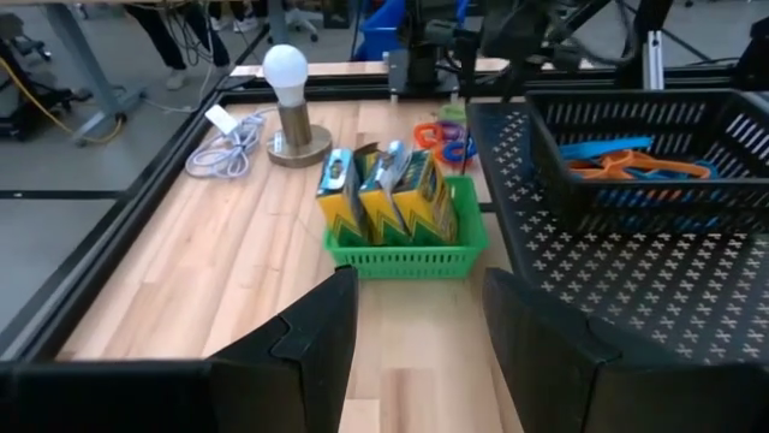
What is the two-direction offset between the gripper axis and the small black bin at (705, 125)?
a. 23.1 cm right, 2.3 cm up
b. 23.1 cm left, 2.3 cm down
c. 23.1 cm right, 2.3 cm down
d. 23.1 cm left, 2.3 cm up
a.
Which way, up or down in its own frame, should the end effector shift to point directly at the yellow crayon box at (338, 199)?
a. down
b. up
a.
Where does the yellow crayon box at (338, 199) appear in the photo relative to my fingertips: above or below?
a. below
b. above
b.
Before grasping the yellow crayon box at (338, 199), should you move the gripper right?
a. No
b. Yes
a.
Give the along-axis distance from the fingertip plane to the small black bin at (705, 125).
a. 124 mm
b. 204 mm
b.
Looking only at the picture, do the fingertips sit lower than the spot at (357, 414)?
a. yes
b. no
b.
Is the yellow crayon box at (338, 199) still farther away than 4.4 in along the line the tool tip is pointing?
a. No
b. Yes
b.
